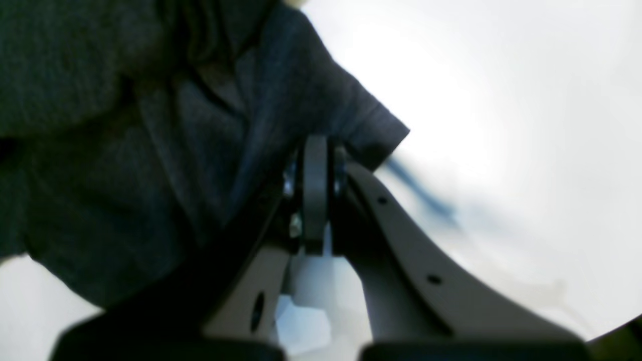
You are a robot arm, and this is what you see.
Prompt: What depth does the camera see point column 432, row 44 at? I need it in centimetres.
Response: 11.1 centimetres

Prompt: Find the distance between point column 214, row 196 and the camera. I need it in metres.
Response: 0.125 metres

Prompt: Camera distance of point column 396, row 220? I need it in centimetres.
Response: 7.5 centimetres

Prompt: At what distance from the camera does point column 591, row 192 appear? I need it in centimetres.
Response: 12.1 centimetres

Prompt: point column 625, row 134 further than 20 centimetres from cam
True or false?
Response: False

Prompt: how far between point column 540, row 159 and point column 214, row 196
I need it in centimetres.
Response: 14.5 centimetres

